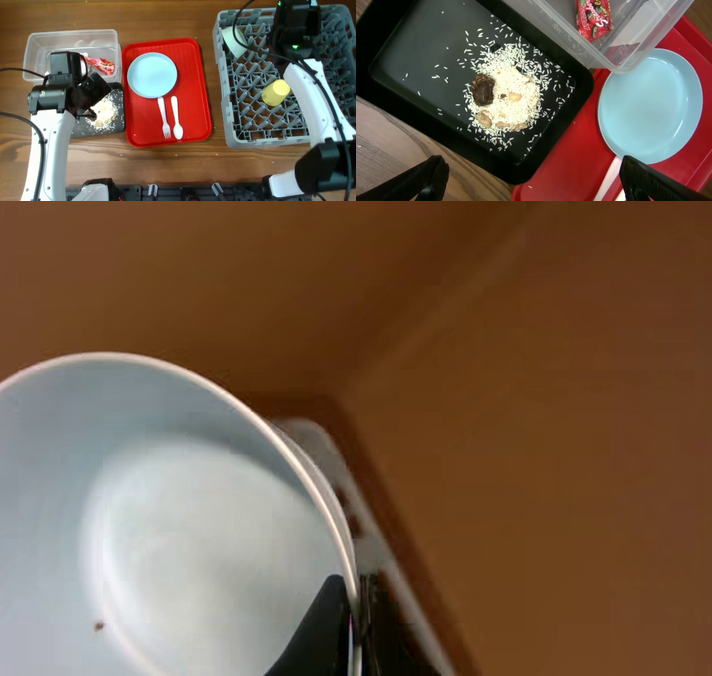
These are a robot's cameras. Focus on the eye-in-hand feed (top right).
fingertip plane to the black tray seen at <412, 61> (mm): 169
fingertip plane to the tub seen at <634, 56> (mm): 118
offset from gripper axis to the tub seen at <634, 56> (mm; use signs: + is left and down): [-105, -32]
the black tray seen at <412, 61> sideways distance from gripper (mm; count left as positive): 165
the black tray seen at <412, 61> vertical offset from gripper line, tool frame (mm; use signs: + is down): -14
